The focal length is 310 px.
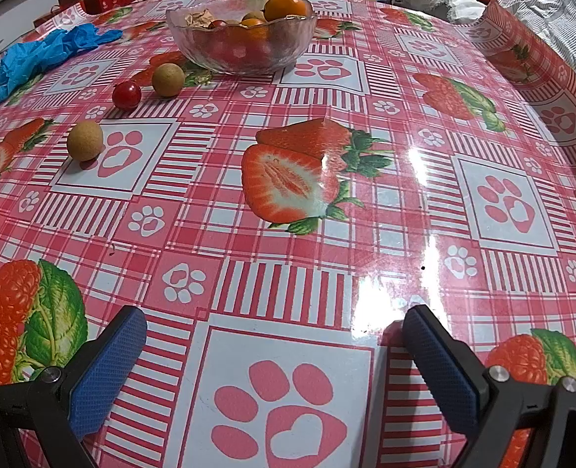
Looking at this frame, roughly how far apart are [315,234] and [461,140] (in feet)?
0.457

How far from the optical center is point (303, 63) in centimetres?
23.3

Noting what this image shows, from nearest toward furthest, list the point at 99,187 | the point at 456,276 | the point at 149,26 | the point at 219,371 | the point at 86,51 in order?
1. the point at 219,371
2. the point at 456,276
3. the point at 99,187
4. the point at 86,51
5. the point at 149,26

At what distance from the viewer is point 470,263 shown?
0.429 feet

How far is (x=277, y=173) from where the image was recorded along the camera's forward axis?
0.157 m

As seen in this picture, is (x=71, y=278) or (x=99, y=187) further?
(x=99, y=187)

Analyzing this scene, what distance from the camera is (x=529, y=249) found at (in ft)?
0.446

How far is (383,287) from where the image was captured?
123mm

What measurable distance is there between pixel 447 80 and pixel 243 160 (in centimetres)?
22.4

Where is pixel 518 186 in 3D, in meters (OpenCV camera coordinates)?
(0.159, -0.031, 0.163)

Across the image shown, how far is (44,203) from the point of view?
142mm

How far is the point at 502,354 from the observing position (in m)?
0.104

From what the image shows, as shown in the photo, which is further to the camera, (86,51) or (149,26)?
(149,26)

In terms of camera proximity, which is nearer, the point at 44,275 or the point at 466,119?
the point at 44,275

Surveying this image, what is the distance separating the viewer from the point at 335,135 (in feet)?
0.578

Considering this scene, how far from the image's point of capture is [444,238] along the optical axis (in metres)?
0.138

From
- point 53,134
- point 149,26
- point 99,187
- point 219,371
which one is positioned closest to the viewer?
point 219,371

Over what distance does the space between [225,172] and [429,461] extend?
165 millimetres

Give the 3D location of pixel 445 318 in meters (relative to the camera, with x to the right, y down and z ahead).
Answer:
(0.068, 0.037, 0.115)

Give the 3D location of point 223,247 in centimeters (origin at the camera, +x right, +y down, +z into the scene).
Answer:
(-2.8, 0.6, 13.1)

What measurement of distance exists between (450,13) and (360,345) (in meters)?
1.743

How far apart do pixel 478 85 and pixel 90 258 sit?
35.9 centimetres

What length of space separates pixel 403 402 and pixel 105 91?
0.985ft
